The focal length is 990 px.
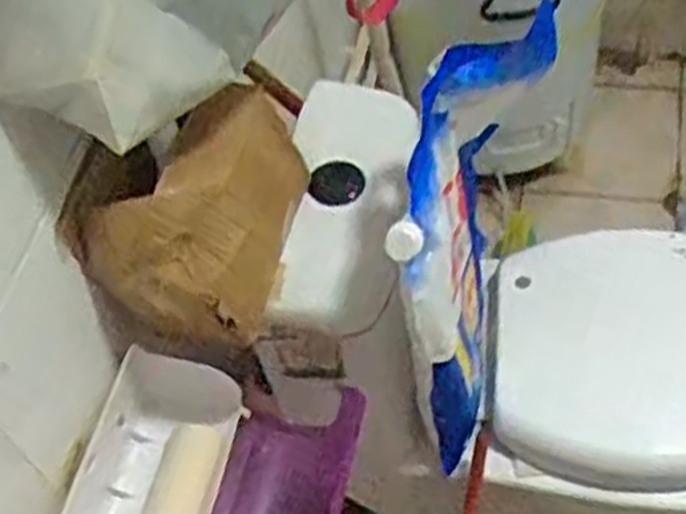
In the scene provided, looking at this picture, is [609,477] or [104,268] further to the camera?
[609,477]

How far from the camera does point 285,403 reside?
0.963 m

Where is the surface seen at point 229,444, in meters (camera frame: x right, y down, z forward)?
(-0.110, 0.182, 0.968)

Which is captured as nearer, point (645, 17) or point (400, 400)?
point (400, 400)

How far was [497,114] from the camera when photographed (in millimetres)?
1544

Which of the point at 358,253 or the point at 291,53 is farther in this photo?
the point at 291,53

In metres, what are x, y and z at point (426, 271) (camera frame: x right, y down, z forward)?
(0.072, 0.013, 0.856)

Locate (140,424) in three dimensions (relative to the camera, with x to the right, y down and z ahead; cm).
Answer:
(-18.8, 15.7, 94.4)

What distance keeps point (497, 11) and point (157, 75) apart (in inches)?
30.04

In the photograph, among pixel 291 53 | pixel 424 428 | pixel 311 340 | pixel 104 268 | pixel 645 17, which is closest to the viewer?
pixel 104 268

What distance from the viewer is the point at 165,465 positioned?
3.140 feet

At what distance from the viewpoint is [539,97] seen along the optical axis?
1556mm

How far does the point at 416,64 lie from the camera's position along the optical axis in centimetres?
143.9

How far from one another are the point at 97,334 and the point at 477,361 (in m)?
0.417

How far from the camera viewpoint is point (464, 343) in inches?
41.07

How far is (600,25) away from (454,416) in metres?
0.939

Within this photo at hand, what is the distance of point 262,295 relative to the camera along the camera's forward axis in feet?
2.981

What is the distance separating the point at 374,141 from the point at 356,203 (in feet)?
0.389

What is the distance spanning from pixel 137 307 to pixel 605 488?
55.7 cm

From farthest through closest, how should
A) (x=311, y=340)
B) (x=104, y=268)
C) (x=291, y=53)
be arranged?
1. (x=291, y=53)
2. (x=311, y=340)
3. (x=104, y=268)

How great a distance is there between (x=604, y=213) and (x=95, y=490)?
116.8 cm

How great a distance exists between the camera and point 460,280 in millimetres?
1023

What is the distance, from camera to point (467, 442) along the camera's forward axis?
3.603 ft
